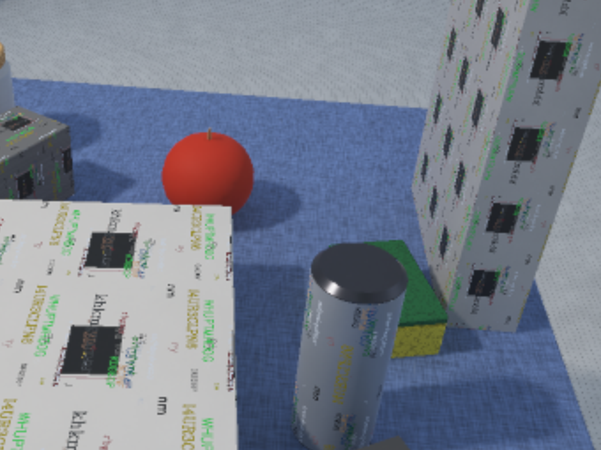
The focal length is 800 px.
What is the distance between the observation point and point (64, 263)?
0.522m

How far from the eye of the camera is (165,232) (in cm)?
56.3

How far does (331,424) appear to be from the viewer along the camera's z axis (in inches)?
18.94

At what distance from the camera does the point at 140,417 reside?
0.422 m

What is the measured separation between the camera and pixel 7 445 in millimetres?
396

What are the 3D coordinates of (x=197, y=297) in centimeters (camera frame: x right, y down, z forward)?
(-6.6, 4.7, 50.8)

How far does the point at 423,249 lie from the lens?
0.697 metres

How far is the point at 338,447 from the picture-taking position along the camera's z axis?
49.2cm

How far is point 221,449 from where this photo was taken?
1.348 ft

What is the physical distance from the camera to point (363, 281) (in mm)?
435
